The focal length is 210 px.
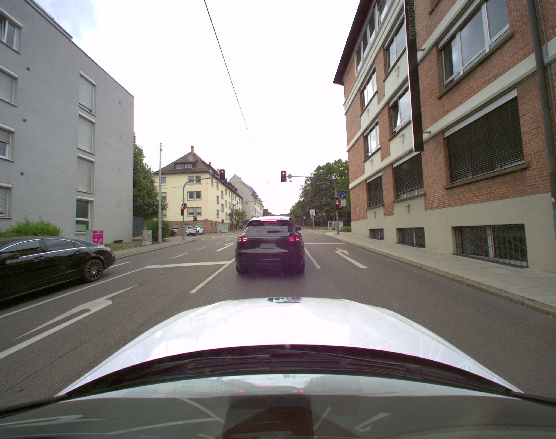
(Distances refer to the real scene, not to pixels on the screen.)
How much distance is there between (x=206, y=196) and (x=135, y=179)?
61.2ft

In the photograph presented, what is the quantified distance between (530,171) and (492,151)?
1.32 meters

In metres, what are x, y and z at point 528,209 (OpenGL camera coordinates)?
(6.49, 0.22, -5.47)

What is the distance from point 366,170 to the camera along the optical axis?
1596 centimetres

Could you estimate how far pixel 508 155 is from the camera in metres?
6.04

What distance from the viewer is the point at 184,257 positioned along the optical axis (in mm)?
9426

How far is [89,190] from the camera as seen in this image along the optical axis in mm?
14194

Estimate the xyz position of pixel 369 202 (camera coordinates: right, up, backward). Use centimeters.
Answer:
(674, 118, -1595)

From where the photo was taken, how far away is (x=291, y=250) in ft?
17.8

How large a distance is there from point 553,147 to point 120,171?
74.9ft

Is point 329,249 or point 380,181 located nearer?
point 329,249

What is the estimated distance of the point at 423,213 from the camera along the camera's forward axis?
9568mm

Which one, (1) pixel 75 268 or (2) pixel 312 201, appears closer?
(1) pixel 75 268

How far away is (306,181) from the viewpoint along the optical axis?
46014mm

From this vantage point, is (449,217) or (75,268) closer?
(75,268)

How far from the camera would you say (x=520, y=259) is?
585cm

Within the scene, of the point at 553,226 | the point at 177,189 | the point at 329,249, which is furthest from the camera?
the point at 177,189

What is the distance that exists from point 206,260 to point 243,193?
2452 inches

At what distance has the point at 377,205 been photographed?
14280mm

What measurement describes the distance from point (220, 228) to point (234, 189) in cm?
2499

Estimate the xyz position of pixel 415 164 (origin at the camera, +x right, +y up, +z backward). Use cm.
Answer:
(657, 261, -1024)

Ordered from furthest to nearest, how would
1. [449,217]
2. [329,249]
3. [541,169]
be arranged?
[329,249]
[449,217]
[541,169]

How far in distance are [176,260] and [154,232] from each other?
424 inches
